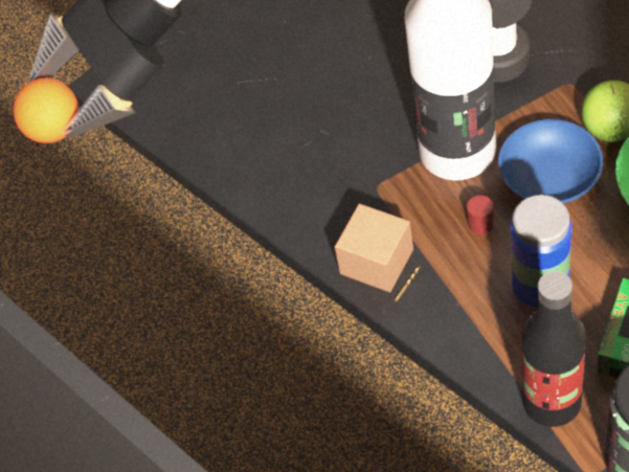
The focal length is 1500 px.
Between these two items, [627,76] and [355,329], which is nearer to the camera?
[627,76]

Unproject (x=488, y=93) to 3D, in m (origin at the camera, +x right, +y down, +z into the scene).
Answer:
(0.185, -0.151, 1.594)

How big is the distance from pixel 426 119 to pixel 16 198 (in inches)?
55.22

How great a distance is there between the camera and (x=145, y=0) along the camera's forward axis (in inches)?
55.48

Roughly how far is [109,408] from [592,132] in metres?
0.775

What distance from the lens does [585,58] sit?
1.765 meters

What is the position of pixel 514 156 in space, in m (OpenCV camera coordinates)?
(0.225, -0.090, 1.687)

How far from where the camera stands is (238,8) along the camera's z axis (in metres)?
1.873

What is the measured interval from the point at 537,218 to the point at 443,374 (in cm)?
19.8

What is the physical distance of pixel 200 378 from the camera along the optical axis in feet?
8.482

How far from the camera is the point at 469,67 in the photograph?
1532 mm

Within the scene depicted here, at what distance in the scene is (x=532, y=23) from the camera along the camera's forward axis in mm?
1803

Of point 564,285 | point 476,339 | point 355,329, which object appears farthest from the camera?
point 355,329

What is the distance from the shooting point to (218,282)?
105.77 inches

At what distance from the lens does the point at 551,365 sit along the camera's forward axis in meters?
1.406

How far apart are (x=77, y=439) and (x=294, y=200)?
0.509 m
